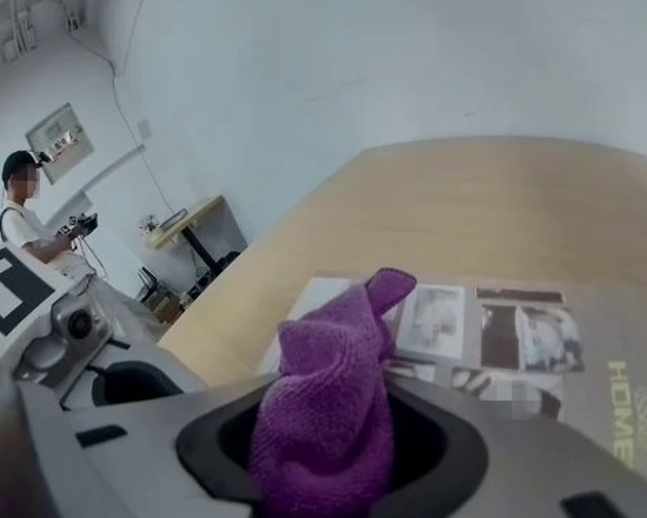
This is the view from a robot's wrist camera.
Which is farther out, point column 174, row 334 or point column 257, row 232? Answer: Point column 257, row 232.
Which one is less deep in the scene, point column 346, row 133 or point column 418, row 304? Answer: Point column 418, row 304.
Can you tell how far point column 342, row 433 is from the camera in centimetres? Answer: 5.8 cm.
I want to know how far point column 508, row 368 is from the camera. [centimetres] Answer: 7.8 cm.
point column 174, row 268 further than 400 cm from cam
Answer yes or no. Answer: No.
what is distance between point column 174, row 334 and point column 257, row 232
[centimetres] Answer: 132.3 cm.
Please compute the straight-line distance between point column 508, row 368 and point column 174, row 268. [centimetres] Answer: 239.1 cm.
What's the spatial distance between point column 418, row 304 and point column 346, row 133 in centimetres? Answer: 72.2 cm.
